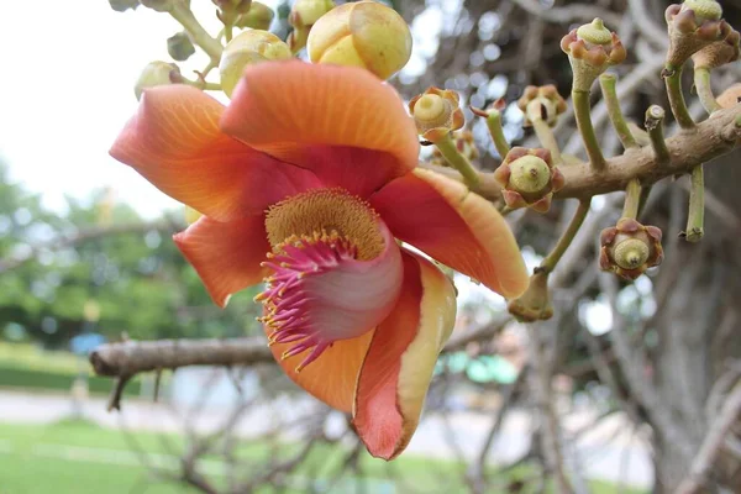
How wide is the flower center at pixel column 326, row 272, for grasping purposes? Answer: Roughly 3.3 cm.
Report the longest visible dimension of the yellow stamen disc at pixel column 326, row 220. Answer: close to 2.8 cm
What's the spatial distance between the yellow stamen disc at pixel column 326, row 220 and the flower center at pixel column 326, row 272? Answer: Just about 2.2 cm.
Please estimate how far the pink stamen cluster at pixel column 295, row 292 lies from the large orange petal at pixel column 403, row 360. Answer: roughly 3.1 cm
